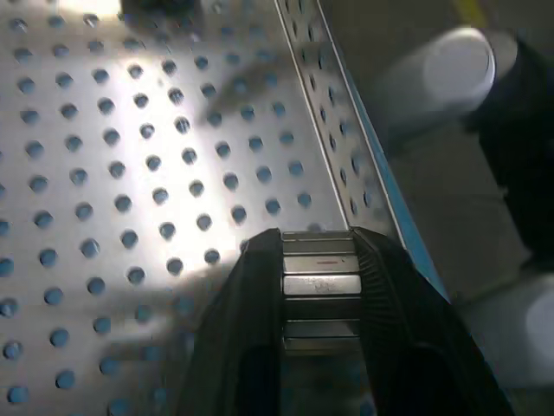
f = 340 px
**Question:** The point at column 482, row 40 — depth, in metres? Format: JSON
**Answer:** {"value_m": 0.266}

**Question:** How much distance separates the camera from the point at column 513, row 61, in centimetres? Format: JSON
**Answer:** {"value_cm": 27.5}

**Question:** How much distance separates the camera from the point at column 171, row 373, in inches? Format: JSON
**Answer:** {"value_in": 5.0}

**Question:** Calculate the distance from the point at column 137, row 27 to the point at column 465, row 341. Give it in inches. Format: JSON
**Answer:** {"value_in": 6.9}

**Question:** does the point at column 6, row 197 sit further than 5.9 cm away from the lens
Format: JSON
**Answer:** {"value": true}

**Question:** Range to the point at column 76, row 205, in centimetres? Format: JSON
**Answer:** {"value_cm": 13.4}

